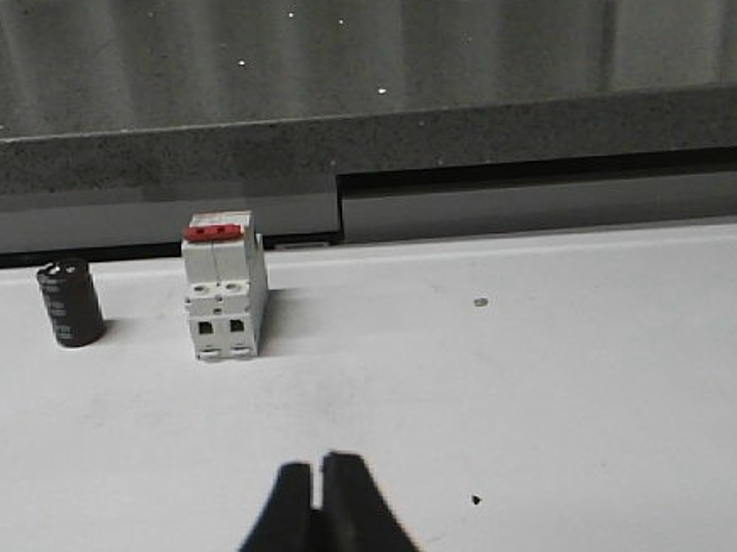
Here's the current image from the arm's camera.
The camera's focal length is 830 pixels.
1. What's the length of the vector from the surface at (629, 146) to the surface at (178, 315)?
Approximately 0.301 metres
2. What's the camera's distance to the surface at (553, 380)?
Approximately 0.431 metres
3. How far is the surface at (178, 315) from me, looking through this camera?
Approximately 0.515 metres
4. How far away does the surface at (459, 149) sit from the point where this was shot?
Approximately 0.537 metres
